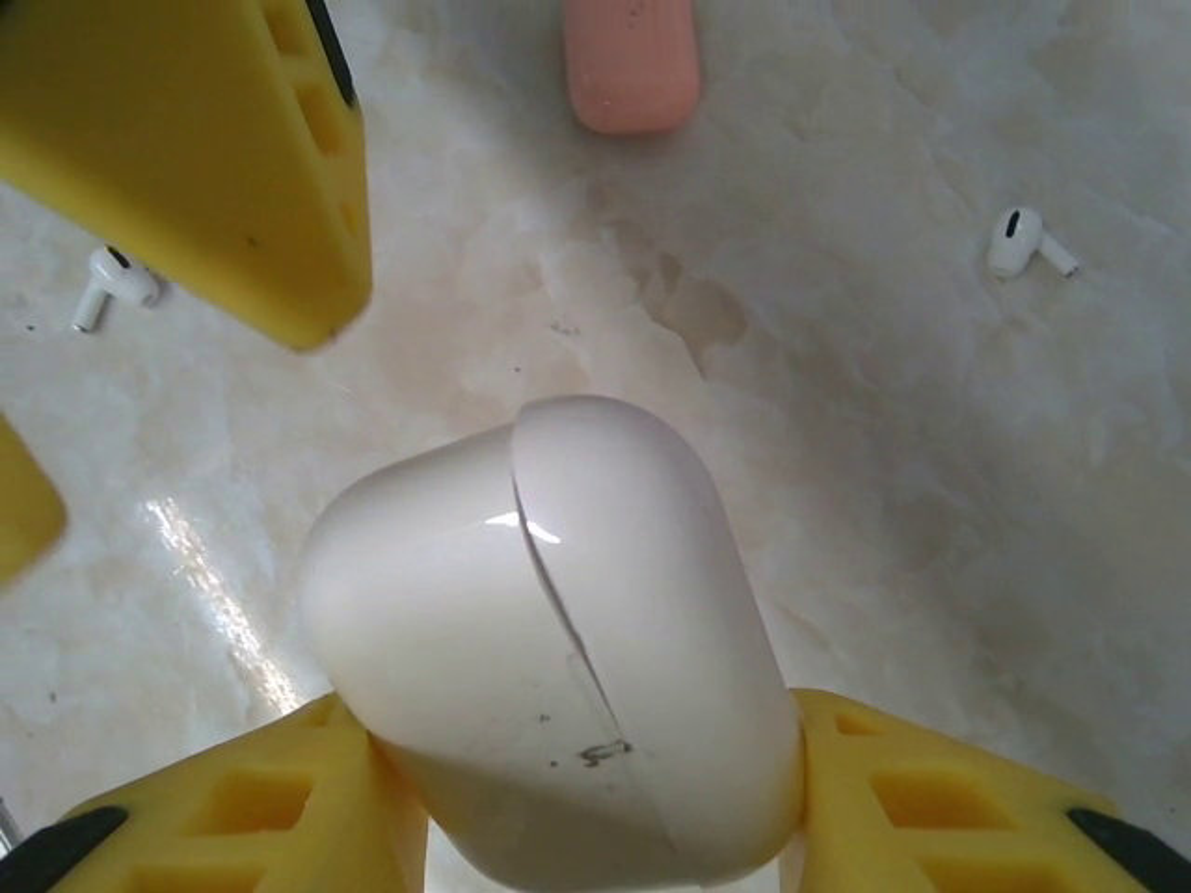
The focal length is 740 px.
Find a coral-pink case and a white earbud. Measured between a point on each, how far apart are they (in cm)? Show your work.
Coral-pink case: pixel (633, 66), depth: about 24.2 cm
White earbud: pixel (116, 283), depth: about 24.6 cm
Difference across the image: about 18.9 cm
Depth difference = 24.6 - 24.2 = 0.4 cm
Total distance = sqrt(difference across the image^2 + depth difference^2) = sqrt(18.9^2 + 0.4^2) = 18.9 cm
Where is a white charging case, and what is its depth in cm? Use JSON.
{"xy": [559, 652], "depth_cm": 6.2}
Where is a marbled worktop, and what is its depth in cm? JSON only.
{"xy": [894, 466], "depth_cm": 24.6}
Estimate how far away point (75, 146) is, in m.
0.084
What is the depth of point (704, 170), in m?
0.259
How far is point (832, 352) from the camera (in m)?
0.250
